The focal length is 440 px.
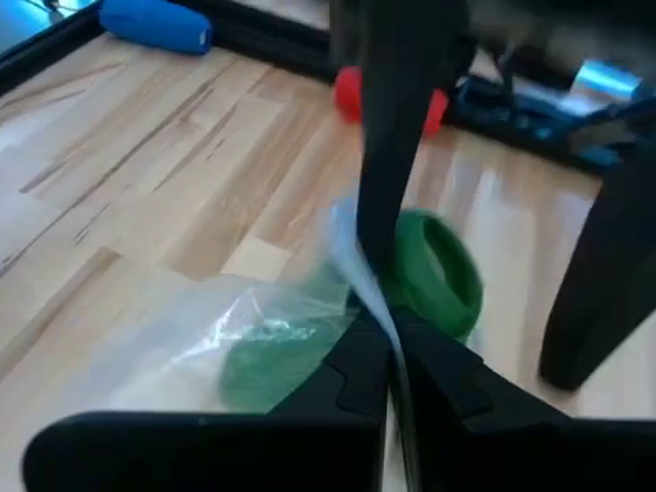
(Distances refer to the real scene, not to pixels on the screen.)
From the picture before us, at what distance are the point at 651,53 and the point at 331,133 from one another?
349mm

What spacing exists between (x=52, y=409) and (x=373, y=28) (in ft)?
0.88

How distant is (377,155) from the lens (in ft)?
0.34

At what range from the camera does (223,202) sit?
36.6cm

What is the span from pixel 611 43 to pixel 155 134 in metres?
0.38

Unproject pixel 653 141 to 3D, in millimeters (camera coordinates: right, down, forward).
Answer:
(87, -28, 116)

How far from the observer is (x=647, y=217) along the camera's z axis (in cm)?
10.2

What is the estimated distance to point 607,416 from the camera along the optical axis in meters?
0.29

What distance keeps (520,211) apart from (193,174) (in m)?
0.29

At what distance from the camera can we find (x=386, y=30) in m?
0.10

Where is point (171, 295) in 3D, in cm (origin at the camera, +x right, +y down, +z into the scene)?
(-10.9, 3.5, 30.8)

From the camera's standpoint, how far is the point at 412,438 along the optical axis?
0.08m

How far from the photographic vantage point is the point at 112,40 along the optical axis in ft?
1.62

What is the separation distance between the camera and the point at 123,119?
0.41 metres

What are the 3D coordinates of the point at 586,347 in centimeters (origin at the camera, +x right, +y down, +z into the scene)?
(6.3, 2.5, 10.6)

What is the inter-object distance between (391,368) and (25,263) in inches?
12.44

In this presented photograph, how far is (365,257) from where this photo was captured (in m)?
0.11

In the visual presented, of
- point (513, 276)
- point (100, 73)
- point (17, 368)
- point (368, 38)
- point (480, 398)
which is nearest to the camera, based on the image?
point (480, 398)

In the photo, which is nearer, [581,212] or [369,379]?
[369,379]

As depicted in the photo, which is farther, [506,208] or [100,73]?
[100,73]

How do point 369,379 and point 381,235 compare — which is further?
point 381,235

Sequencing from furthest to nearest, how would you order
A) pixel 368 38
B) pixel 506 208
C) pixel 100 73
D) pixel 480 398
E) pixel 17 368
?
pixel 100 73
pixel 506 208
pixel 17 368
pixel 368 38
pixel 480 398

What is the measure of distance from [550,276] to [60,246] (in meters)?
0.38
